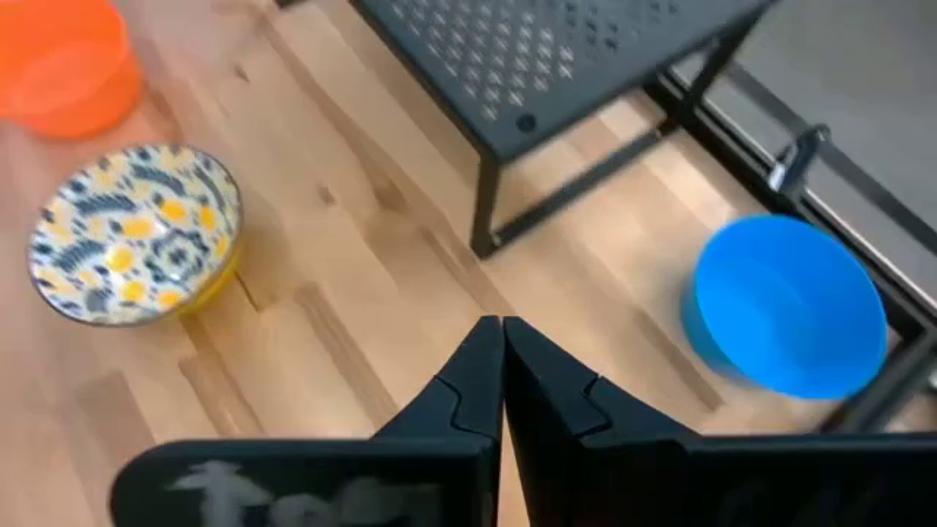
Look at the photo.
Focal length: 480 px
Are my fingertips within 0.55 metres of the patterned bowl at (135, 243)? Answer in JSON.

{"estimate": true}

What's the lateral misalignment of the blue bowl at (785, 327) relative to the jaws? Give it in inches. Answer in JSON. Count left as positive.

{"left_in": -8.5}

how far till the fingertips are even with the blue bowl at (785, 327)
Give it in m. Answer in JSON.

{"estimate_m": 0.203}

